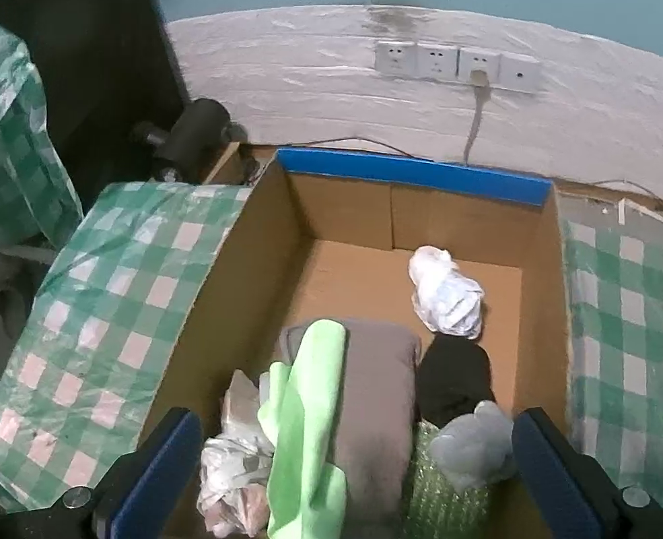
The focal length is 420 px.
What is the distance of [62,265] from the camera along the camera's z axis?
426mm

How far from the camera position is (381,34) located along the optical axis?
74.9 cm

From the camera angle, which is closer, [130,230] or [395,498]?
[395,498]

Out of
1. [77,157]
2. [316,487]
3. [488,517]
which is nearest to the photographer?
[316,487]

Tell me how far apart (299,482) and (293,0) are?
85.4cm

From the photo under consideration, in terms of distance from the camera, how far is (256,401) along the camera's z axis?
0.963 feet

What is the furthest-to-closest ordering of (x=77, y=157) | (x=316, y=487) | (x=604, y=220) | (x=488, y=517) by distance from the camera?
(x=604, y=220), (x=77, y=157), (x=488, y=517), (x=316, y=487)

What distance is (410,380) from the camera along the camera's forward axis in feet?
0.95

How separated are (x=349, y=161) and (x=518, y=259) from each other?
17.9 centimetres

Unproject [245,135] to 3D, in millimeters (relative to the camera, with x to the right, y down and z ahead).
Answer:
(-236, -365, 1071)

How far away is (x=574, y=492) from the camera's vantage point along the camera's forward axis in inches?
2.52

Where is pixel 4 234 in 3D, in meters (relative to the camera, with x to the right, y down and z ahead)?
(-0.516, -0.063, 0.498)

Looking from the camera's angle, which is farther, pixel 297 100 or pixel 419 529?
pixel 297 100

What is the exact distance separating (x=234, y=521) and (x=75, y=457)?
0.665ft

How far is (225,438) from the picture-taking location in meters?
0.27

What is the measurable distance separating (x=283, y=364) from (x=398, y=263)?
0.511 ft

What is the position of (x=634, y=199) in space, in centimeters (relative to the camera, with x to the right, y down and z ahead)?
(77.5, -19.4, 84.7)

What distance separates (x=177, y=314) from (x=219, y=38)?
29.00 inches

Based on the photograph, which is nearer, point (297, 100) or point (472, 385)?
point (472, 385)

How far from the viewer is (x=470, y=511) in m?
0.24

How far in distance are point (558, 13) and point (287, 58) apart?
1.918 ft

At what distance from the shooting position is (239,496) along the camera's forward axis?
23.6 centimetres

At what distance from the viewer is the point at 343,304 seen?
37.2 centimetres
